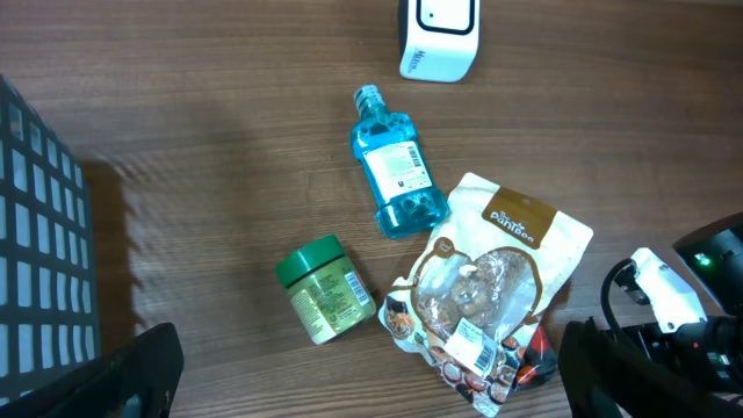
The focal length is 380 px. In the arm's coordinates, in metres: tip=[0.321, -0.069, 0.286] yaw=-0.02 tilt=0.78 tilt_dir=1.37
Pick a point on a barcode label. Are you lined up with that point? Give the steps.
Barcode label: pixel (360, 292)
Going straight down, the gripper lands at: (319, 333)
Error right in the picture ~ 0.034 m
Error up in the picture ~ 0.037 m
Picture right, in the arm's axes = (cos(yaw), sin(yaw)) = (cos(-0.02), sin(-0.02)) = (1.000, -0.020)
Picture up, in the arm's axes = (-sin(yaw), cos(yaw)) = (0.020, 1.000)
Move = error right * picture right + error up * picture up = 0.034 * (1.000, -0.020) + 0.037 * (0.020, 1.000) = (0.035, 0.036) m
Target = tip + move = (0.321, -0.069) + (0.035, 0.036) = (0.356, -0.033) m
Length of the move = sqrt(0.035**2 + 0.036**2) = 0.050 m
Lined up (within 0.02 m)? 0.050 >= 0.02, so no
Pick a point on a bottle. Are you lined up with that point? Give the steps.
Bottle: pixel (411, 202)
Going straight down, the gripper lands at: (319, 333)
Error right in the picture ~ 0.090 m
Error up in the picture ~ 0.134 m
Picture right, in the arm's axes = (cos(yaw), sin(yaw)) = (cos(-0.02), sin(-0.02)) = (1.000, -0.020)
Picture up, in the arm's axes = (-sin(yaw), cos(yaw)) = (0.020, 1.000)
Move = error right * picture right + error up * picture up = 0.090 * (1.000, -0.020) + 0.134 * (0.020, 1.000) = (0.093, 0.132) m
Target = tip + move = (0.321, -0.069) + (0.093, 0.132) = (0.414, 0.063) m
Length of the move = sqrt(0.093**2 + 0.132**2) = 0.161 m
Lined up (within 0.02 m)? 0.161 >= 0.02, so no
